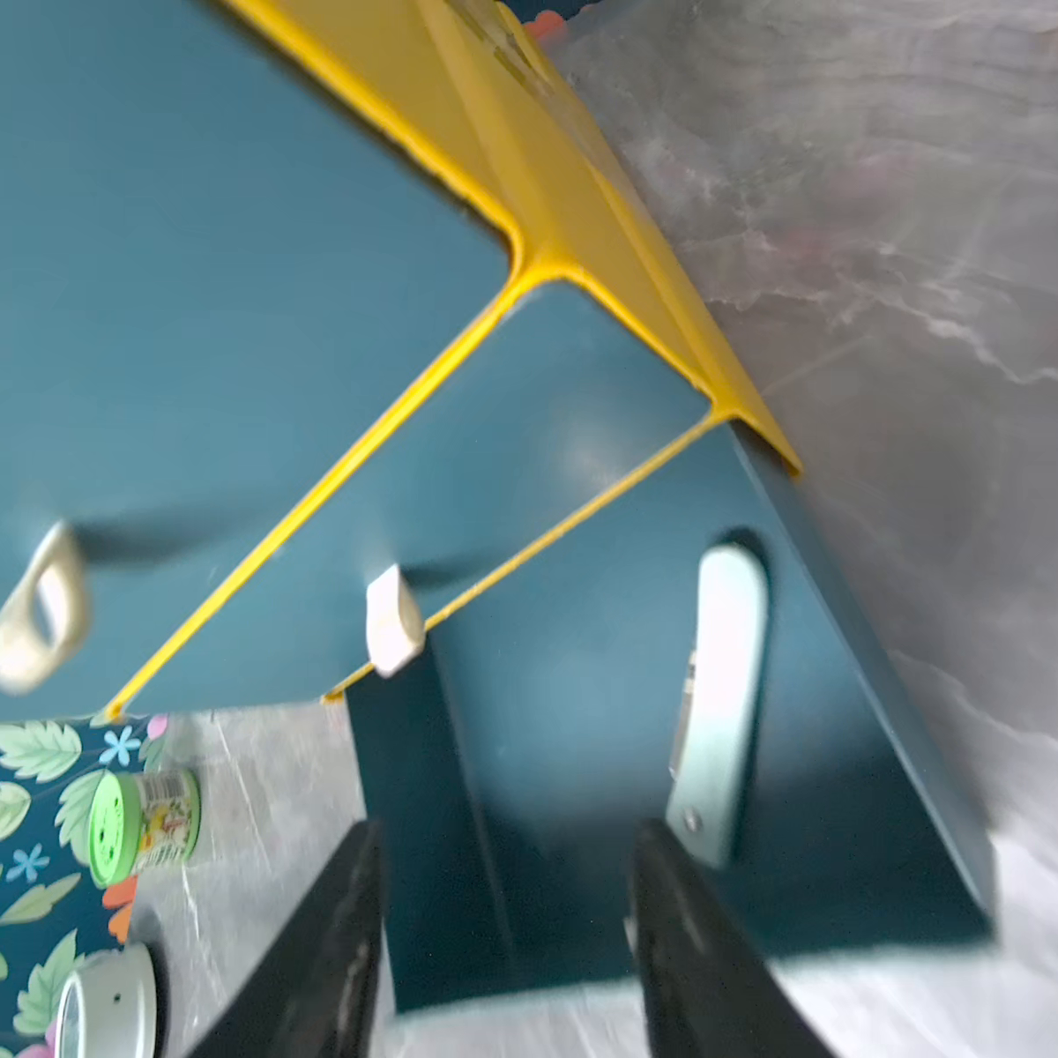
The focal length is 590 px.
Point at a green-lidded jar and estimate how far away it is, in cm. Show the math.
Position in the image: (143, 817)
Endpoints: (89, 831), (199, 825)
Span in the image = √((199 - 89)² + (831 - 825)²) = 110 px
True span ≈ 8.0 cm
Depth = focal length · true span / span in the image = 590 · 8.0 / 110 = 42.9 cm
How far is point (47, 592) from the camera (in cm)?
10.1
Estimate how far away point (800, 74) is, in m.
0.230
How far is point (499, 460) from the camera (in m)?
0.129
